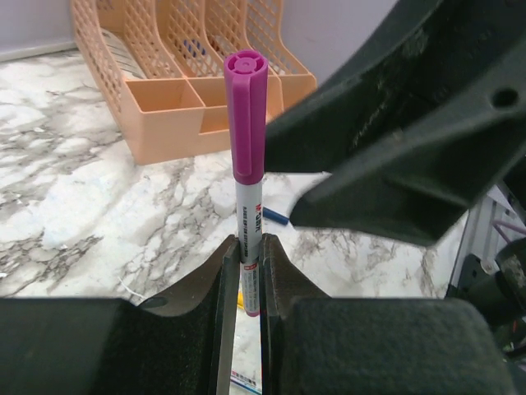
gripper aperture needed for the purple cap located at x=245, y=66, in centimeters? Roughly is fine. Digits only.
1
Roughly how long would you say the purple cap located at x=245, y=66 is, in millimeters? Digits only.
43
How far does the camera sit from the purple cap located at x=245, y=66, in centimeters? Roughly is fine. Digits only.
9
